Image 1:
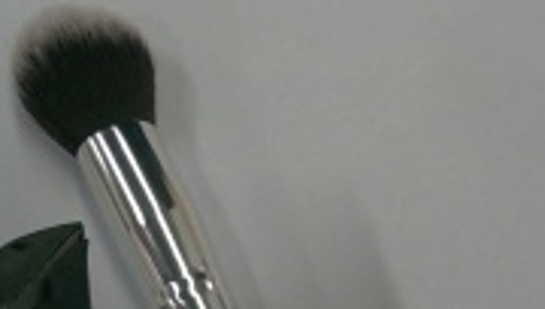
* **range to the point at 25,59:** 159 mm.
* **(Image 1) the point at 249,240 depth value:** 163 mm.
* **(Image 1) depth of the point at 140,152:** 153 mm.
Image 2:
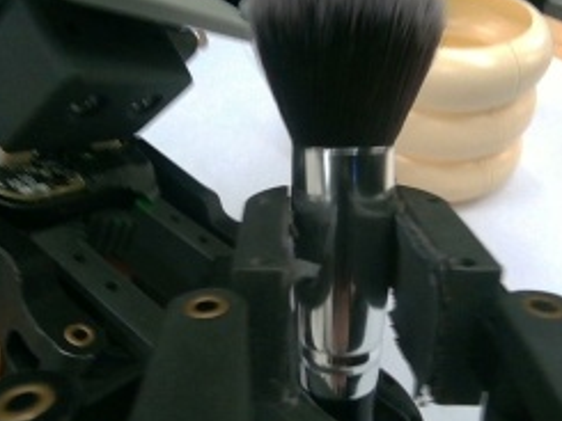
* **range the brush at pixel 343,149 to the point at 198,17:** 51 mm.
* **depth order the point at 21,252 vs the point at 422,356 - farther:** The point at 21,252.
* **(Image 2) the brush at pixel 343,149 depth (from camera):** 81 mm.
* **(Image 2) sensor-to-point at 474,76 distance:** 230 mm.
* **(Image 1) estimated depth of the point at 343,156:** 172 mm.
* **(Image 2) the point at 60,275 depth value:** 106 mm.
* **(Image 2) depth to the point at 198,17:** 109 mm.
